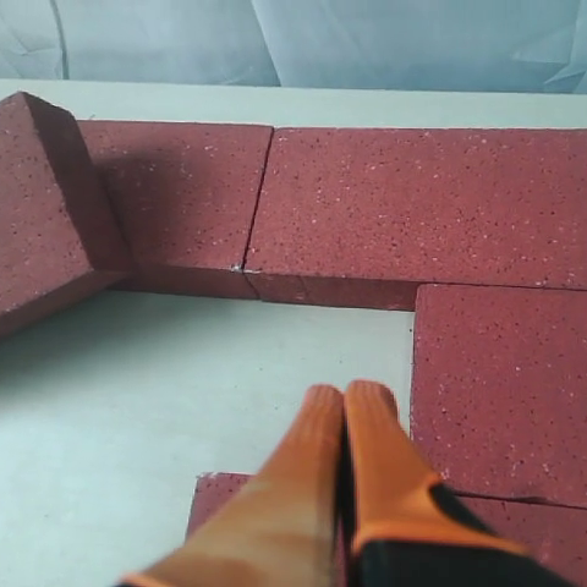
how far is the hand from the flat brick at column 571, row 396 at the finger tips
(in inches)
My estimate: 9.3 in.

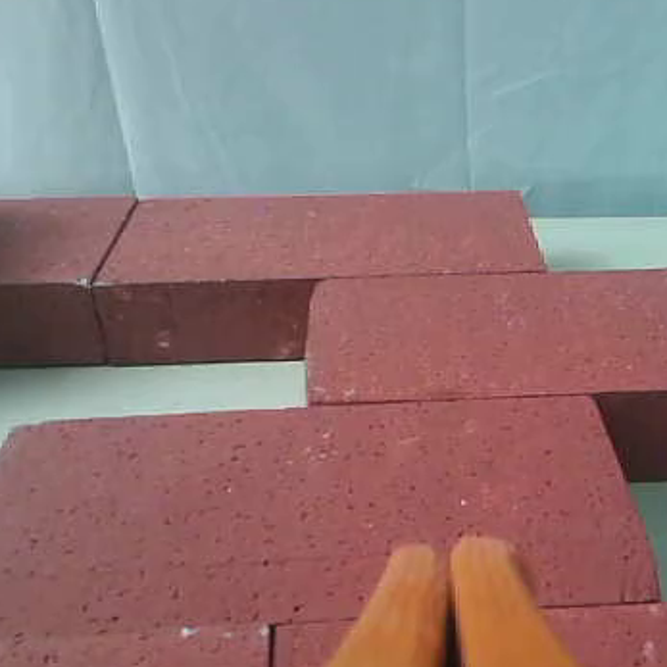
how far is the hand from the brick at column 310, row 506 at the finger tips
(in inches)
My estimate: 8.9 in.

